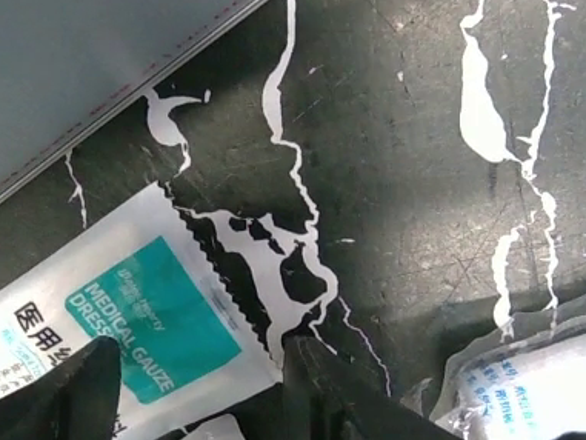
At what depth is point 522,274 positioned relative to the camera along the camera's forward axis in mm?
144

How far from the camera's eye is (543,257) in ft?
0.469

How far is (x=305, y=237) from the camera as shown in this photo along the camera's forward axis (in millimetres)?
144

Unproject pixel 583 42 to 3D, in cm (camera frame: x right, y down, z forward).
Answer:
(5.8, -3.6, 13.2)

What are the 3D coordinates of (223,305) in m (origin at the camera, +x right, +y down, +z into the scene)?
(-0.017, 0.021, 0.147)

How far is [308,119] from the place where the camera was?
137mm

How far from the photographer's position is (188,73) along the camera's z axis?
13.6cm

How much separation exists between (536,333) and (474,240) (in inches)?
1.10

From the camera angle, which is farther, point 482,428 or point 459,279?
point 459,279

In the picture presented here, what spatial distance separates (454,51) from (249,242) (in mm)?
60

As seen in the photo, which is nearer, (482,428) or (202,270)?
(482,428)

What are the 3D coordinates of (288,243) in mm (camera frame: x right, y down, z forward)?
(-1, 6, 144)

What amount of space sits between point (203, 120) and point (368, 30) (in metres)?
0.040

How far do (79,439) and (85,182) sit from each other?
0.215 feet

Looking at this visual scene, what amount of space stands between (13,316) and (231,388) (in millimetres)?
60

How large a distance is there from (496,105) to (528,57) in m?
0.011

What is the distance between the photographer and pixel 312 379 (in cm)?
10.9

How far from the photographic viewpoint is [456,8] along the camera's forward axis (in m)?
0.131

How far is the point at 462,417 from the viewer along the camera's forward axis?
0.405ft

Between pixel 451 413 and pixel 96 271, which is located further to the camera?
pixel 96 271

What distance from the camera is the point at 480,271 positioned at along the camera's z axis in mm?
144
